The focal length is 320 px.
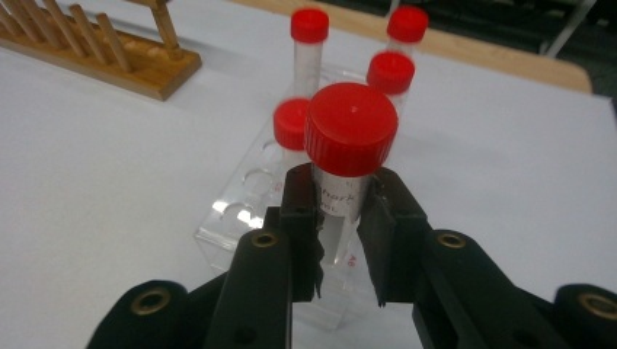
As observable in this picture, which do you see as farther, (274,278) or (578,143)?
(578,143)

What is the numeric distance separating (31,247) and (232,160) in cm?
15.1

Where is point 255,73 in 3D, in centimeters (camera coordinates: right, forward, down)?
(-5.7, 34.4, -11.0)

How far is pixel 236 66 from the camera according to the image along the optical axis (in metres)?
0.35

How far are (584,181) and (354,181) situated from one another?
0.982 ft

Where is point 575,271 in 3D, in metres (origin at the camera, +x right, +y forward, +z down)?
(0.188, 0.221, 0.068)

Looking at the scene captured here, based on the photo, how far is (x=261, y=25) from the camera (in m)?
0.40

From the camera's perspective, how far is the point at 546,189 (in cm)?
26.3

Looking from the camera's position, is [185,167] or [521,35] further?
[521,35]

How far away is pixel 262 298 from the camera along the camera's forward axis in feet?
0.18

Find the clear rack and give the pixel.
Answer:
[240, 218]

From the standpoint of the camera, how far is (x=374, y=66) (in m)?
0.14

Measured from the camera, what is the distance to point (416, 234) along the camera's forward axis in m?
0.07

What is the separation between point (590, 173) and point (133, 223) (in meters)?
0.38

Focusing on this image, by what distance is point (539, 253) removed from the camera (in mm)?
228

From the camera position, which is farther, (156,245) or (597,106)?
(597,106)

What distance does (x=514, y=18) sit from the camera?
5.501 ft

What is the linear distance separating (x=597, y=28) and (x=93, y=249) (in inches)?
92.69
